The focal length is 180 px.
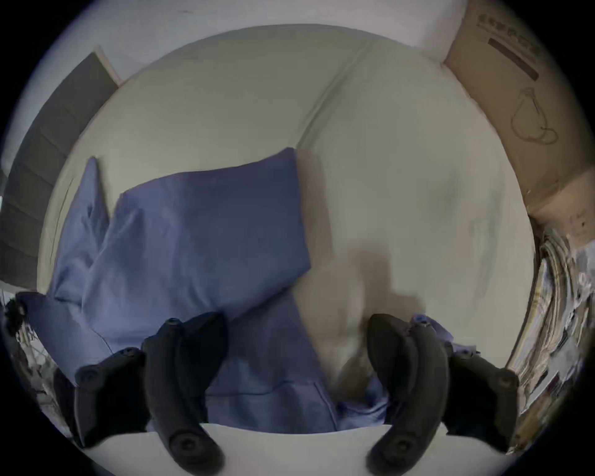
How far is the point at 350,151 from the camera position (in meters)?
0.108

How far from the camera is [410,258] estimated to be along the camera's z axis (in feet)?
0.301

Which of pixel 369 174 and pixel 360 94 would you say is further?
pixel 360 94

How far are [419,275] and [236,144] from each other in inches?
6.08

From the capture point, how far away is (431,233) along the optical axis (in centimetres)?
9.5

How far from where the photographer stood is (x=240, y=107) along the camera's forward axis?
0.125 m

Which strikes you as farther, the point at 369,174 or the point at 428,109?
the point at 428,109

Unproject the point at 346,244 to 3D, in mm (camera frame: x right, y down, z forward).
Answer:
(27, 3, 95)

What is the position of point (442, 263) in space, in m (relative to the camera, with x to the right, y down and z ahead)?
(0.096, 0.017, 0.090)

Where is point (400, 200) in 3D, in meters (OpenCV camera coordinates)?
(0.067, -0.025, 0.100)

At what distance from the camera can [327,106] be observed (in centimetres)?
11.9

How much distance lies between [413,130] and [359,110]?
0.171ft

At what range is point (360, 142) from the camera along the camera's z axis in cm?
11.0

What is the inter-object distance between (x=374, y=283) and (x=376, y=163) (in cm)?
7.9

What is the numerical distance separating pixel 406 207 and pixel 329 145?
0.066 meters

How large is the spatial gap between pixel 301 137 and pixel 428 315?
0.487ft

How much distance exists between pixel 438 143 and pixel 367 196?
11.1 centimetres

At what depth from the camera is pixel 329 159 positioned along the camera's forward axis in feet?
0.350

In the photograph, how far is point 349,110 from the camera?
0.388 feet

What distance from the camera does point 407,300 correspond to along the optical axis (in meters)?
0.088

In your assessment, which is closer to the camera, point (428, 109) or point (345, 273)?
point (345, 273)
